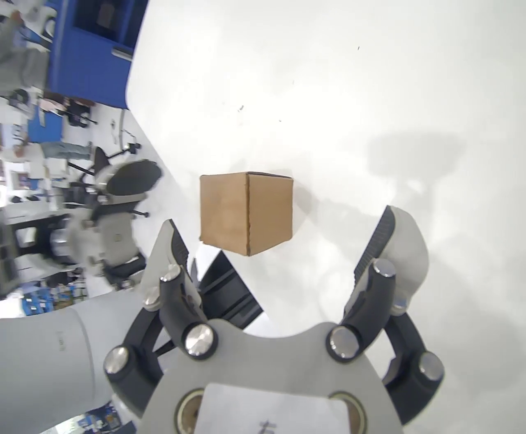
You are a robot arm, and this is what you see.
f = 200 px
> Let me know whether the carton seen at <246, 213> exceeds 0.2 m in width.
No
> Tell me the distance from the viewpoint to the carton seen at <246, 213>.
0.186 m
